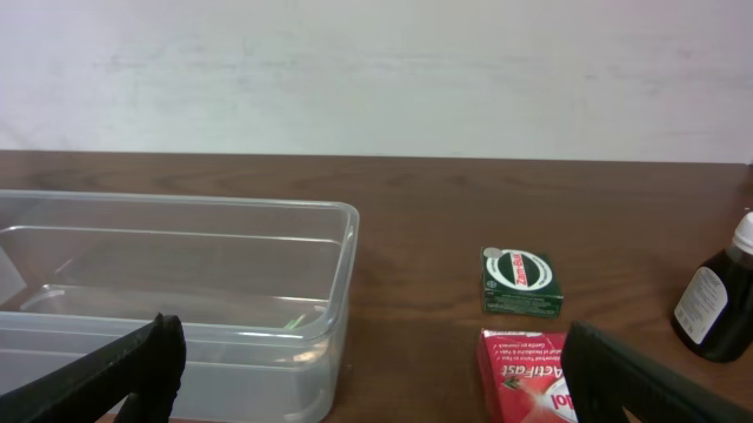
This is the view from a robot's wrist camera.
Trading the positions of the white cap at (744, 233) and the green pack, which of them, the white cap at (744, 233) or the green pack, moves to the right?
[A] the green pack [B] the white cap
[A] the green pack
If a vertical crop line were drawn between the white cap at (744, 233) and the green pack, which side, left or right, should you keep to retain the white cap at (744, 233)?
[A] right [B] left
[A] right
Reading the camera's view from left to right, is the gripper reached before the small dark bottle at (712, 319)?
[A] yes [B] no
[A] yes
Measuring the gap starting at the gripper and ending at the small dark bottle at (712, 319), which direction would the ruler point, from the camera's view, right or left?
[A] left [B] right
[B] right
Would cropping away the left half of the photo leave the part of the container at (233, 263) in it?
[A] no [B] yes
[A] no
